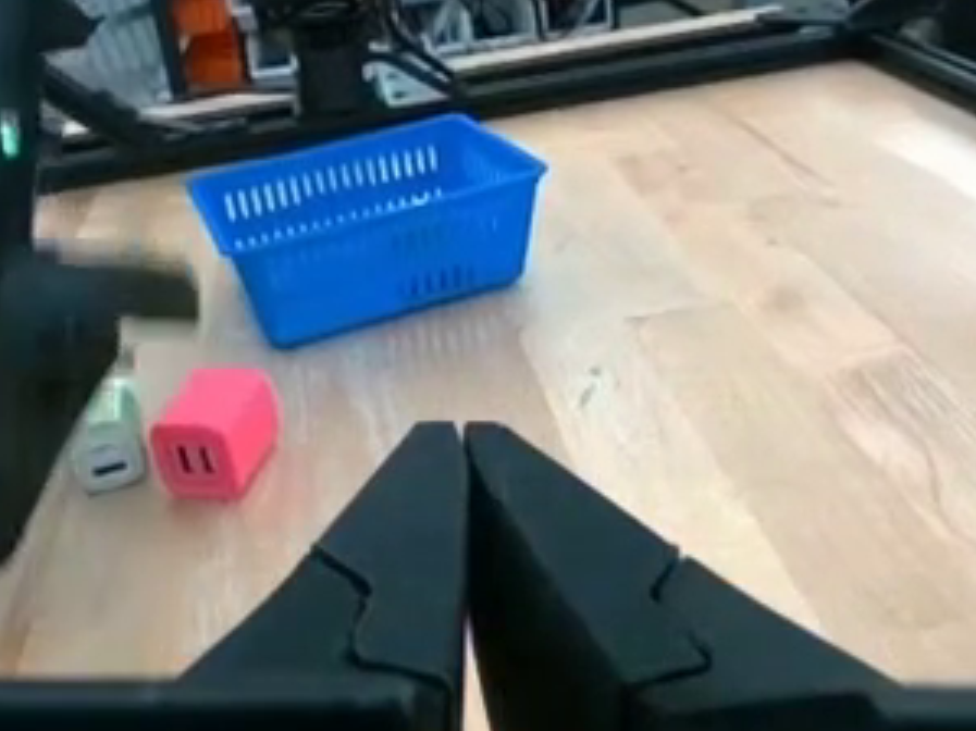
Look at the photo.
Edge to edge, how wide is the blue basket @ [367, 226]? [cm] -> 14 centimeters
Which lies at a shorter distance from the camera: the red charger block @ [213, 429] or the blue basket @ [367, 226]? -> the red charger block
